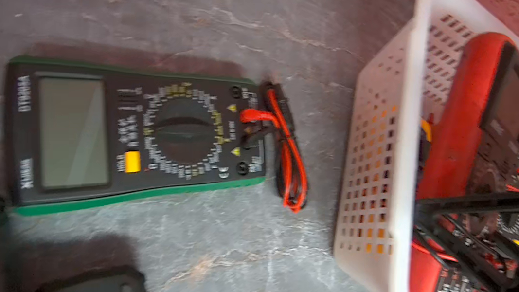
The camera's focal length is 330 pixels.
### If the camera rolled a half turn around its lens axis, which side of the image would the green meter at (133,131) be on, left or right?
Right.

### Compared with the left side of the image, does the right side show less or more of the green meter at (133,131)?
Less.

